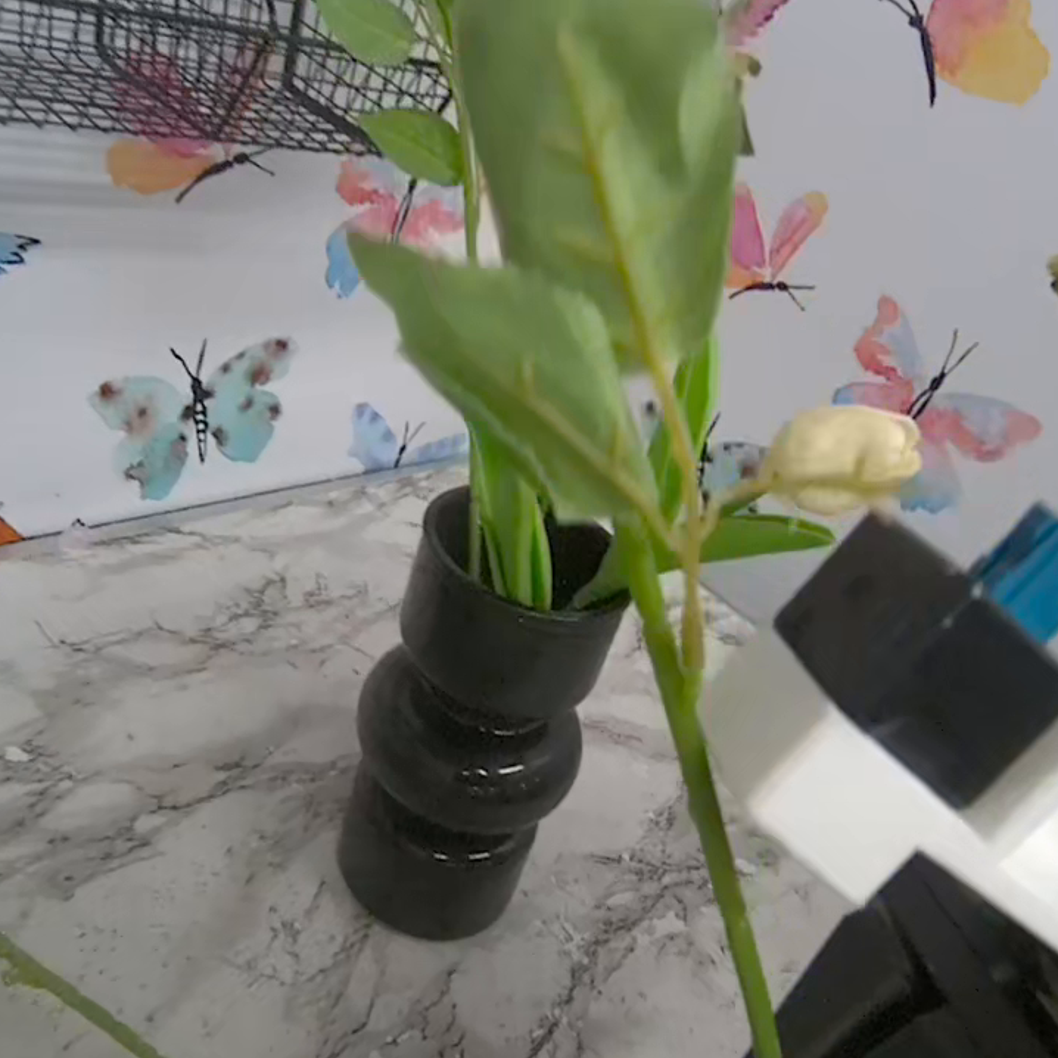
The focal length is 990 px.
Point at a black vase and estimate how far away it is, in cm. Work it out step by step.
Pixel: (473, 744)
Endpoints: (363, 688), (581, 752)
Apparent size = sqrt((581 - 363)**2 + (752 - 688)**2) = 227 px
Physical size ~ 9.9 cm
Depth = focal length * physical size / apparent size = 990 * 9.9 / 227 = 43.2 cm
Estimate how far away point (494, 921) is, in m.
0.478
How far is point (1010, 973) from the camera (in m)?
0.167
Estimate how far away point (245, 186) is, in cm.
62.1
